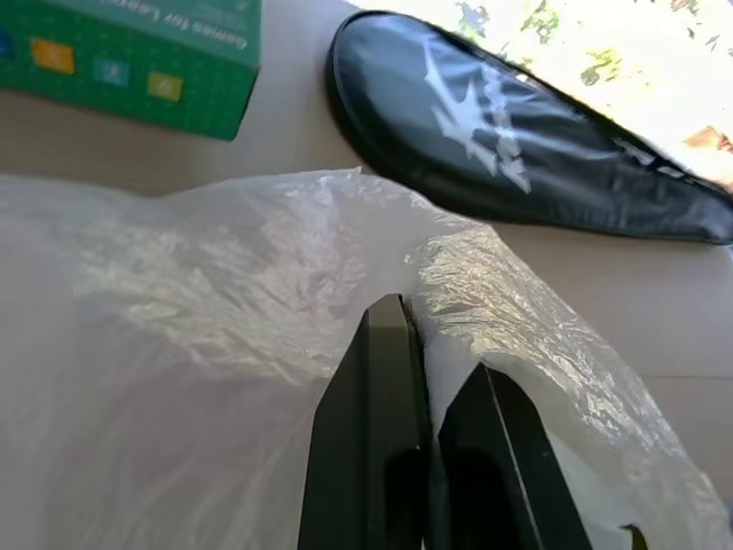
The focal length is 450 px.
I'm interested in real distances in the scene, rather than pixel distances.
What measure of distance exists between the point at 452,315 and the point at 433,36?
48.7cm

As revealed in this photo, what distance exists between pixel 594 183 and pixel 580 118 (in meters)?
0.092

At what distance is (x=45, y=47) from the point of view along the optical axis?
0.243 metres

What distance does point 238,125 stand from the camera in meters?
0.306

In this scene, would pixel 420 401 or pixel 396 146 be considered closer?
pixel 420 401

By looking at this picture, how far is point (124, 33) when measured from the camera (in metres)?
0.241

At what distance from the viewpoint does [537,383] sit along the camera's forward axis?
69 mm

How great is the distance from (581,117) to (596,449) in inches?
23.15

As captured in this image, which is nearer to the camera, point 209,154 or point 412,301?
point 412,301

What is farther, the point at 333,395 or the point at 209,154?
the point at 209,154

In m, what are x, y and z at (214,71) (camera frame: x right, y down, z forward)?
(-0.090, -0.121, 0.267)

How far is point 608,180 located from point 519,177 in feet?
0.565

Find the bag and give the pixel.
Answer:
(206, 345)

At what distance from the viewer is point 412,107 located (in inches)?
16.30

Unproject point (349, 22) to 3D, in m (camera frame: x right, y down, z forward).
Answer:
(-0.016, -0.252, 0.446)

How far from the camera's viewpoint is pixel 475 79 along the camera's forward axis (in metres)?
0.484

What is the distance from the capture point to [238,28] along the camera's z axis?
27.1 centimetres

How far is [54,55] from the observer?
0.247 meters
